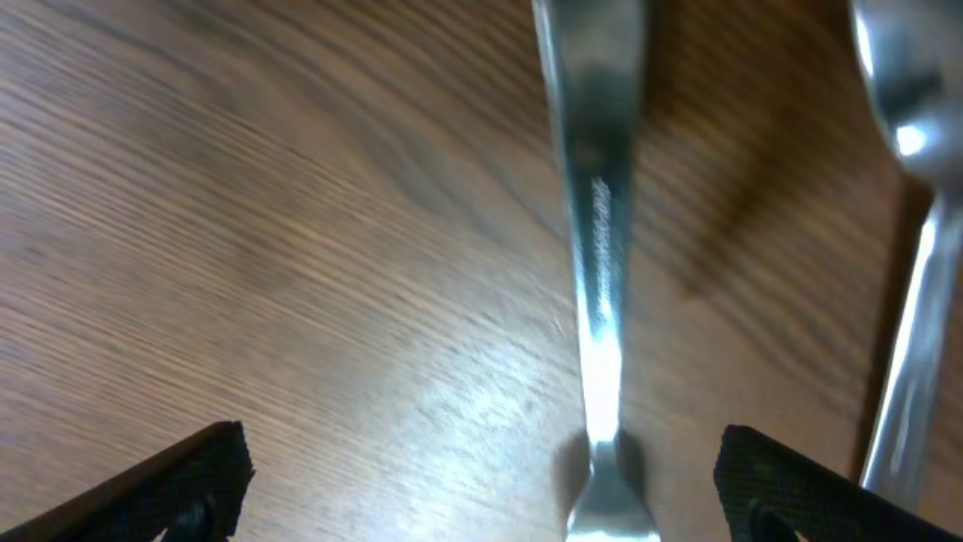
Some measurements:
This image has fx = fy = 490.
Prompt: Which horizontal direction in the camera image points from the metal spoon seen at (908,29) toward the thin metal utensil seen at (593,35): left or right?
Response: left

Prompt: Which way should I slide the picture under the crop box to centre the metal spoon seen at (908,29), left or right?
Response: left

